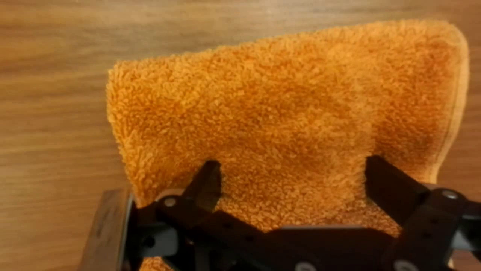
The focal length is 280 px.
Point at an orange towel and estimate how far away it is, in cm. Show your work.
Position in the image: (286, 104)
Edges: (119, 145), (459, 123)
Size in pixels = sqrt((459 - 119)^2 + (145 - 123)^2) = 341 px
Actual size: about 19.2 cm
Distance = focal length * actual size / size in pixels = 280 * 19.2 / 341 = 15.8 cm
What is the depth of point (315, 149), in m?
0.158
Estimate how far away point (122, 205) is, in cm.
10.5
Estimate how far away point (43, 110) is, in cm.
15.6
